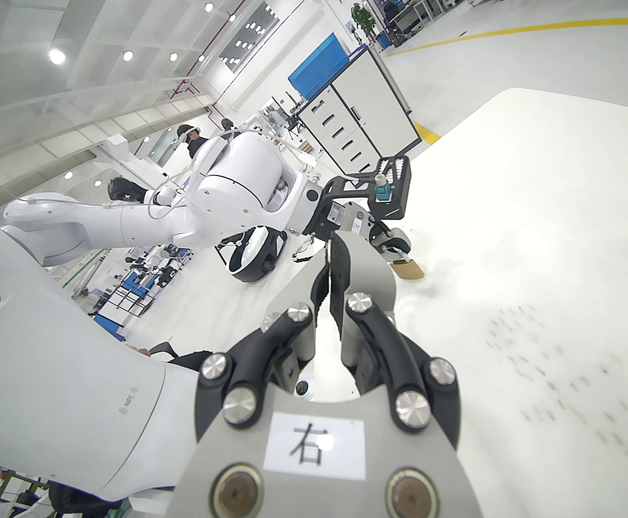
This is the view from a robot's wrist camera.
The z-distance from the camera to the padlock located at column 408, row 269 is 14 inches.
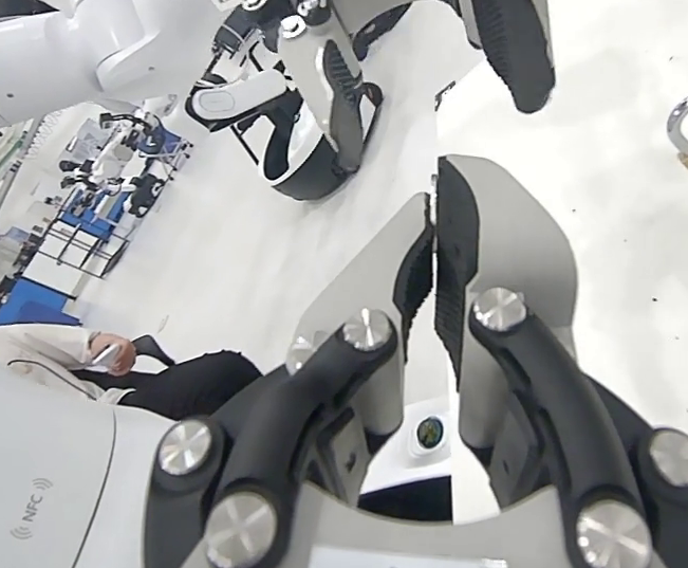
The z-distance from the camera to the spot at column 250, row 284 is 122 inches.
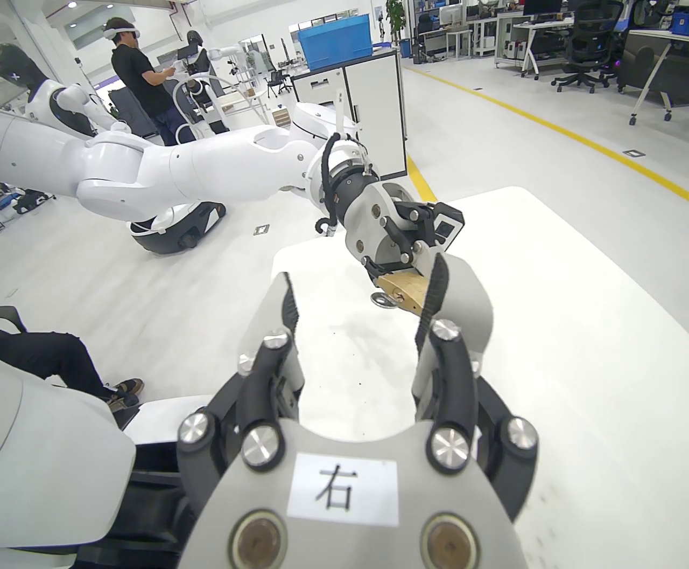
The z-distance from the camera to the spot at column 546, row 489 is 9 inches.
